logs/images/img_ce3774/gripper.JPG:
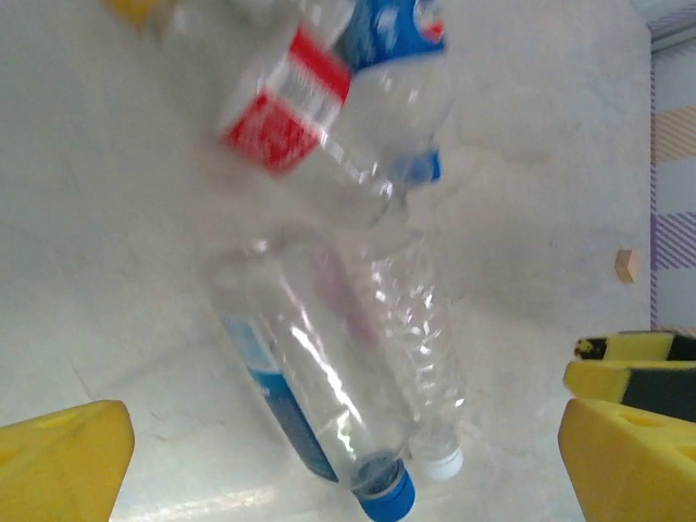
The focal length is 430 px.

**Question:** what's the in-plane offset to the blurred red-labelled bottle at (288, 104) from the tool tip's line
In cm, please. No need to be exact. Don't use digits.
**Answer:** left: two centimetres; up: five centimetres

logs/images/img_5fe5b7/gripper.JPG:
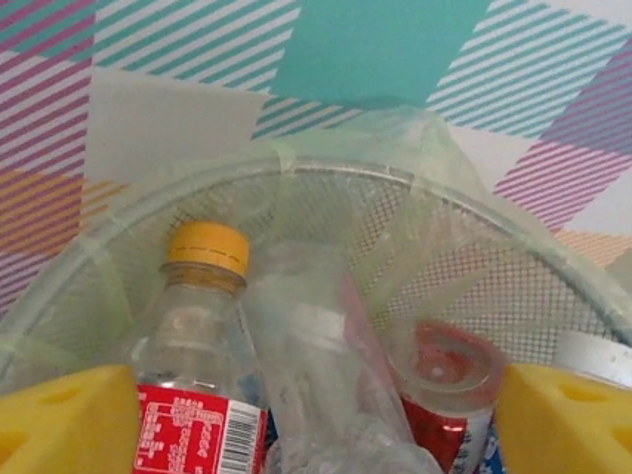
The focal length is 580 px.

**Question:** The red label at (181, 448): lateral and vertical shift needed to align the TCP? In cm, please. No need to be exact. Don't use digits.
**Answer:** left: four centimetres; down: seven centimetres

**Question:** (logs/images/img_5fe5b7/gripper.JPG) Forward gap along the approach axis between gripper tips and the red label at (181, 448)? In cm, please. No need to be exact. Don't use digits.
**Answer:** five centimetres

